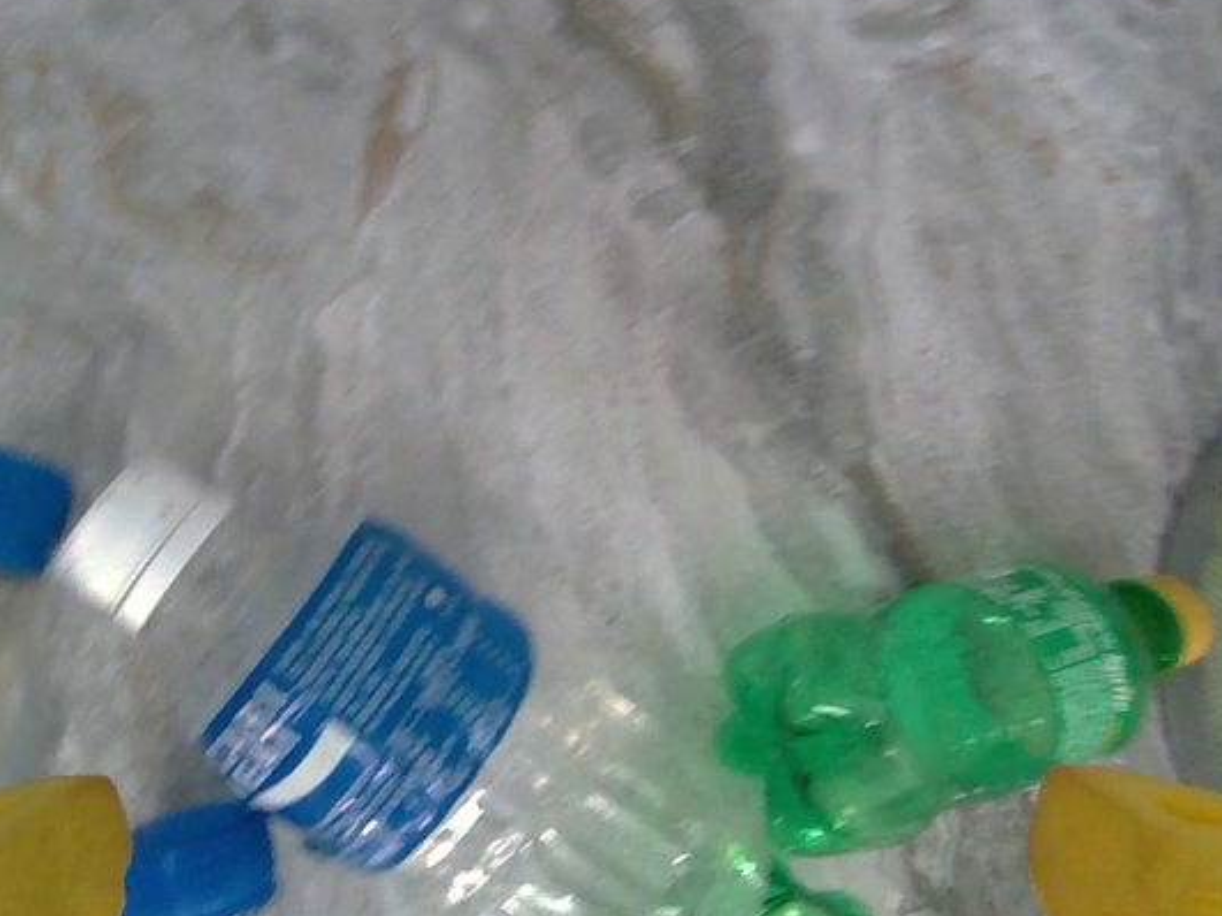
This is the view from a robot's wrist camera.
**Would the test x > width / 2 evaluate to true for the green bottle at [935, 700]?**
Yes.

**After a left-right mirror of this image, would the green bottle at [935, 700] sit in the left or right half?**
Left.

